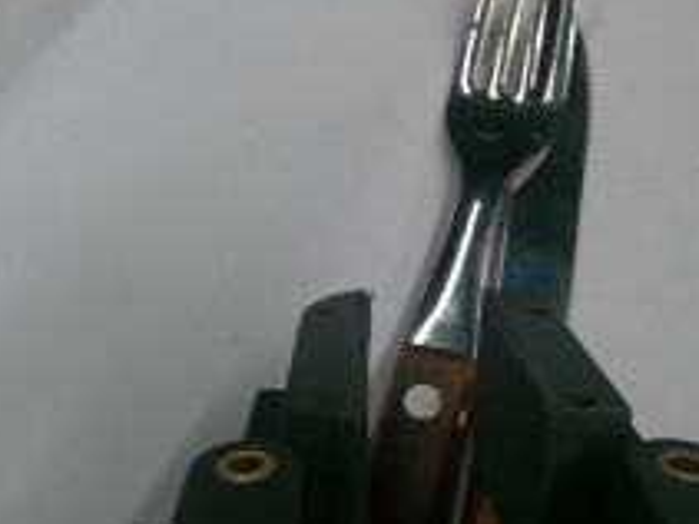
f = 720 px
I'd like to know the distance between the spot at pixel (230,502) and the spot at pixel (415,247).
a) 0.188 m
b) 0.087 m
Answer:
b) 0.087 m
I'd like to know the distance between the spot at pixel (611,58) and the spot at pixel (352,177).
a) 0.042 m
b) 0.069 m
Answer:
b) 0.069 m
I'd like to know the distance between the spot at pixel (293,207) and the spot at pixel (677,38).
a) 0.192 m
b) 0.684 m
c) 0.363 m
d) 0.102 m
Answer:
d) 0.102 m
Quick sanity check: the spot at pixel (293,207) more than 0.2 m out from the camera?
a) No
b) Yes
Answer:
a) No
Where along the depth axis is the spot at pixel (677,38), counting from the camera?
a) 0.172 m
b) 0.372 m
c) 0.253 m
Answer:
a) 0.172 m
Which of the spot at pixel (611,58) and the spot at pixel (415,247) is the camera farther from?
a) the spot at pixel (611,58)
b) the spot at pixel (415,247)
Answer:
a) the spot at pixel (611,58)
